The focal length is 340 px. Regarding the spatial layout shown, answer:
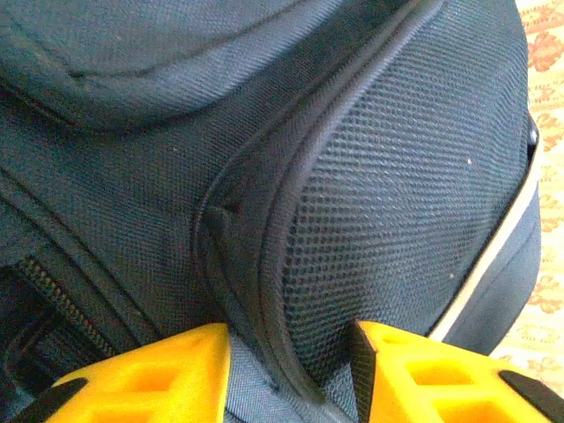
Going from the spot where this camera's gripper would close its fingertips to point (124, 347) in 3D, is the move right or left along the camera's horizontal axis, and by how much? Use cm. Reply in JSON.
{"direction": "left", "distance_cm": 4.1}

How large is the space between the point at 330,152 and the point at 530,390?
0.06 metres

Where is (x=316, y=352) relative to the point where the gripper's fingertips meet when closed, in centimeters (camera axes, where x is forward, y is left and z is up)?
(-0.9, -0.6, -0.1)

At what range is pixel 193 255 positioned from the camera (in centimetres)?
8.8

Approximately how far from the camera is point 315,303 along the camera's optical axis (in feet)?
0.27

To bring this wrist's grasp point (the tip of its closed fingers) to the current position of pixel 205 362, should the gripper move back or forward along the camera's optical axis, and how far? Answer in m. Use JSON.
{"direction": "back", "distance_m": 0.023}

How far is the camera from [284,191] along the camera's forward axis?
0.08 m

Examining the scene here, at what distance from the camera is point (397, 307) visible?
0.342 ft

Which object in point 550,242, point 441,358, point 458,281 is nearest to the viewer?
point 441,358

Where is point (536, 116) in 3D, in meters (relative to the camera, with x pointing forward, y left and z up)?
(0.598, -0.443, 0.168)

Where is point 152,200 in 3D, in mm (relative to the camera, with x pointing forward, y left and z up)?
(85, 33, 3)

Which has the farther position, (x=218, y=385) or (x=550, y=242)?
(x=550, y=242)

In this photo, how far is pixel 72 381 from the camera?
6.3 cm

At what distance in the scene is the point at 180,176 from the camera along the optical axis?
0.09m

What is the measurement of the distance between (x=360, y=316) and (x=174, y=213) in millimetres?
57

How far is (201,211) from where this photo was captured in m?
0.09

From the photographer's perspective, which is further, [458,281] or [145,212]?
[458,281]

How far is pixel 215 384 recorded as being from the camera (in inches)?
2.99

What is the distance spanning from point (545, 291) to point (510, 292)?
21.17 inches

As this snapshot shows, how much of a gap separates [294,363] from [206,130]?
6.1 cm

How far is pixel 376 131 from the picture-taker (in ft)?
0.29

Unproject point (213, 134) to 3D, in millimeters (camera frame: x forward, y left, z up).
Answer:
(88, 18, 20)

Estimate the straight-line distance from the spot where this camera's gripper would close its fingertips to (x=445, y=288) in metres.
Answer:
0.07

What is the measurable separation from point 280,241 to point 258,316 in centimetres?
1.9

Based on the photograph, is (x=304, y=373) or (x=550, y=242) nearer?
(x=304, y=373)

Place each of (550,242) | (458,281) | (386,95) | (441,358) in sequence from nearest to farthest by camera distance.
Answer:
(441,358) → (386,95) → (458,281) → (550,242)

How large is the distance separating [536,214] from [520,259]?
26 millimetres
